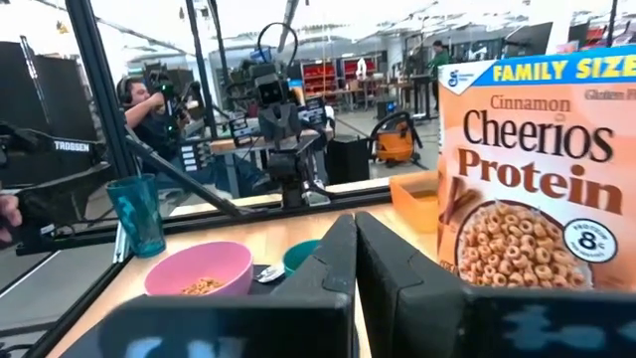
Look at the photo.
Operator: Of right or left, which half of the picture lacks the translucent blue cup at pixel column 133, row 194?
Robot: right
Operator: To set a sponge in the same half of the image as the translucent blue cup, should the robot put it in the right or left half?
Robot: left
